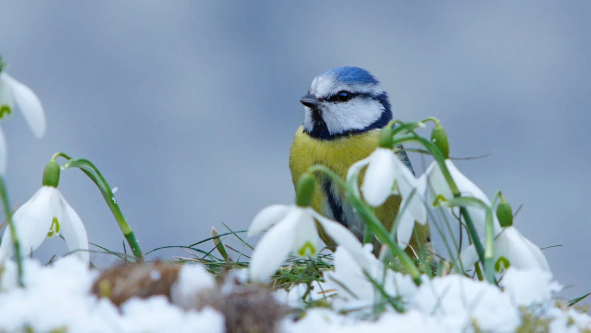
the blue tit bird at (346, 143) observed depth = 12.2in.
